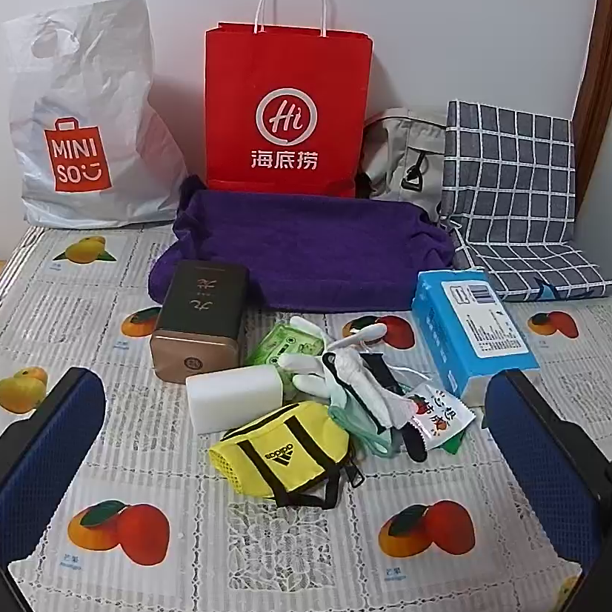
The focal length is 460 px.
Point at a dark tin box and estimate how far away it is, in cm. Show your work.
Pixel: (201, 321)
Endpoints: (157, 319), (242, 327)
Span in the image = √((242 - 157)² + (327 - 319)²) = 85 px
Real span ≈ 8.0 cm
Depth = focal length × real span / span in the image = 460 × 8.0 / 85 = 43.3 cm
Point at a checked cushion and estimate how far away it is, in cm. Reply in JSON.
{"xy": [519, 202], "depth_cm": 66.1}
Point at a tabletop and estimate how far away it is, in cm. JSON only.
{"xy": [245, 536], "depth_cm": 29.9}
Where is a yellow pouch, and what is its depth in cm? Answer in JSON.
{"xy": [282, 450], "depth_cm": 35.2}
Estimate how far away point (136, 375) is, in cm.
42.5
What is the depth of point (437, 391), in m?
0.414
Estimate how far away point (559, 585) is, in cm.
25.1
